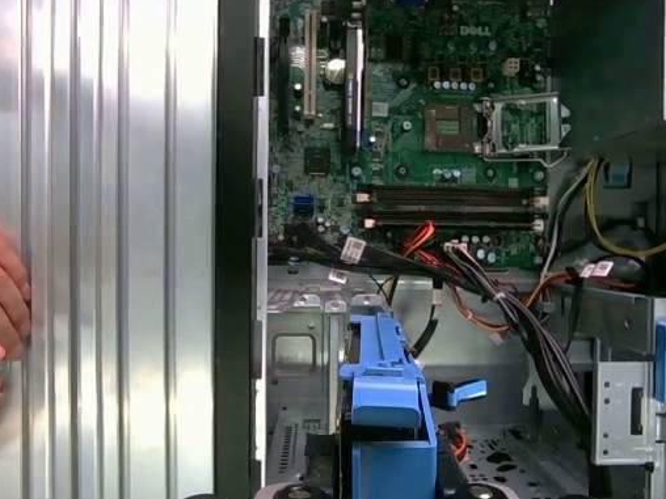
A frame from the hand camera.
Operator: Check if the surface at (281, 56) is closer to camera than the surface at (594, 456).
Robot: no
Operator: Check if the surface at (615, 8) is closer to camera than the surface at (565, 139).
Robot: yes
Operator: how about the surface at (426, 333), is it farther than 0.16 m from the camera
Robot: yes
